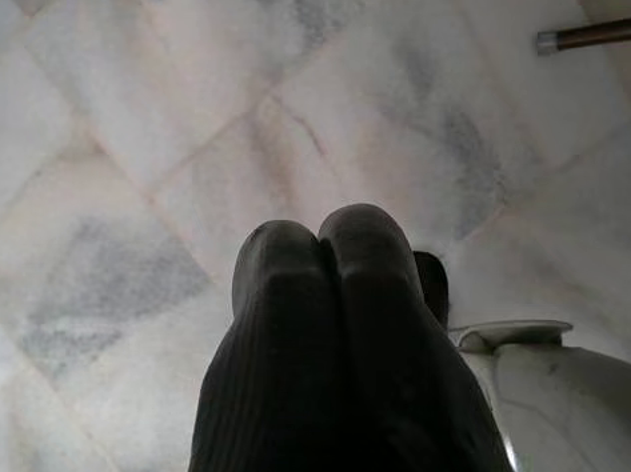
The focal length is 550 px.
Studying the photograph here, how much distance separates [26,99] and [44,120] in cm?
3.9

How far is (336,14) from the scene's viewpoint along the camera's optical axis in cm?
65.3

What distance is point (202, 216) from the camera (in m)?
0.671

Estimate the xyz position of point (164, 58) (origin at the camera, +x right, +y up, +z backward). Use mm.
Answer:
(-190, 225, -668)

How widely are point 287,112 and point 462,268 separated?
0.280 meters

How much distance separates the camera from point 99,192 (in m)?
0.678

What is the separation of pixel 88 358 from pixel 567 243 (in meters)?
0.601

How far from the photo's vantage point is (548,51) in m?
0.629

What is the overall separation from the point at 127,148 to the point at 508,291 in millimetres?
496

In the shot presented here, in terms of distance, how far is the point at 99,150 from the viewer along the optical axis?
0.677 meters

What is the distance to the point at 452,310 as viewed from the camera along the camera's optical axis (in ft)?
2.151

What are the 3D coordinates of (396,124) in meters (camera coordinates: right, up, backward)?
(0.096, 0.133, -0.652)

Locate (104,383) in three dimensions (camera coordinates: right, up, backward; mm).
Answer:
(-270, -188, -685)

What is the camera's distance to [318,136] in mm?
659

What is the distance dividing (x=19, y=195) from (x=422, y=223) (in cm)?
51.5

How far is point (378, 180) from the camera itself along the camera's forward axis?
0.655 m

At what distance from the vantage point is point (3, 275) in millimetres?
690

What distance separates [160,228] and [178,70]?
0.659ft
